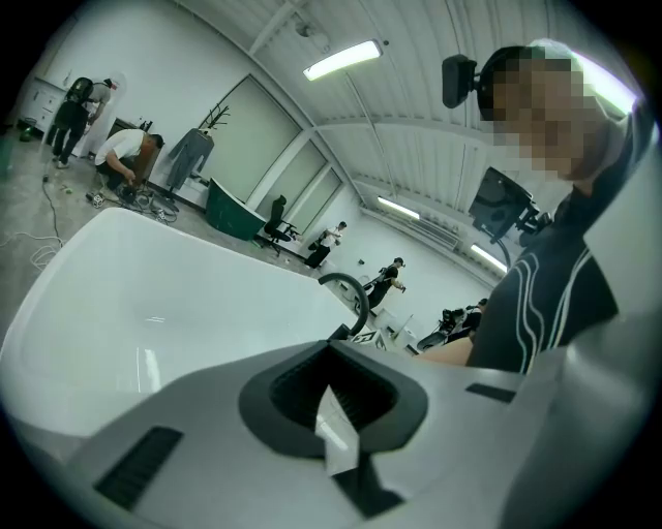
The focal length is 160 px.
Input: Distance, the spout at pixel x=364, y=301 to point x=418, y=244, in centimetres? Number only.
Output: 429
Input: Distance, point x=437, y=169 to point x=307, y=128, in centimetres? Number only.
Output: 257
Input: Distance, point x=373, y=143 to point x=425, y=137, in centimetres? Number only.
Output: 100
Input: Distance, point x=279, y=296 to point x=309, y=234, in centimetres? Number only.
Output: 331
